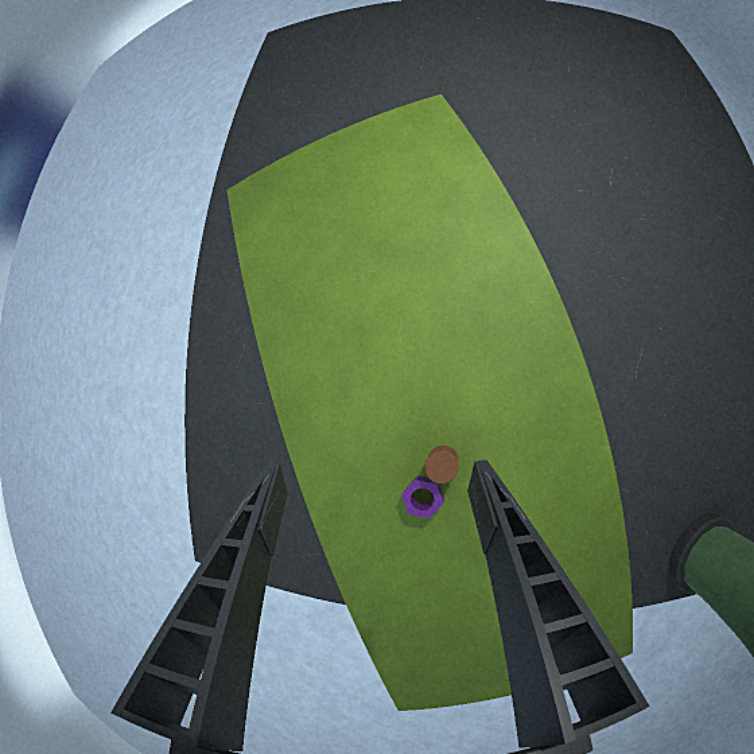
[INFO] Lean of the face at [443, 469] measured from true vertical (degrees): 90
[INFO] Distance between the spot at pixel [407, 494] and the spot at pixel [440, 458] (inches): 1.9
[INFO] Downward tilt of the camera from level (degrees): 76
